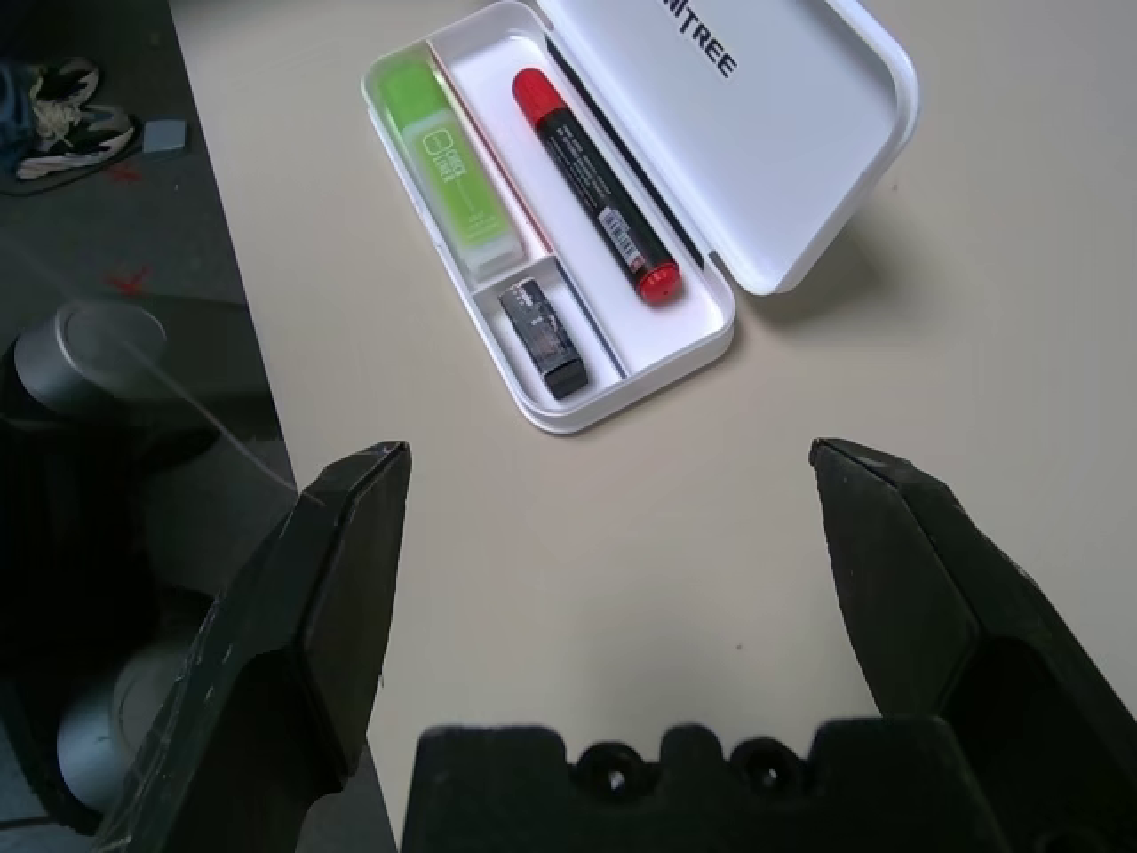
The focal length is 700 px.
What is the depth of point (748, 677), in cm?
21.4
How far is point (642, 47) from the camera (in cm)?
27.1
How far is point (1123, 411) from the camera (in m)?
0.226
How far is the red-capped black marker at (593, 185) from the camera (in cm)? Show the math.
Physical size ≈ 1.6 cm
Edges: (577, 196), (613, 173)
Size in the image = √((613 - 577)² + (196 - 173)²) = 43 px
Depth = focal length × physical size / size in the image = 700 × 1.6 / 43 = 26.0 cm
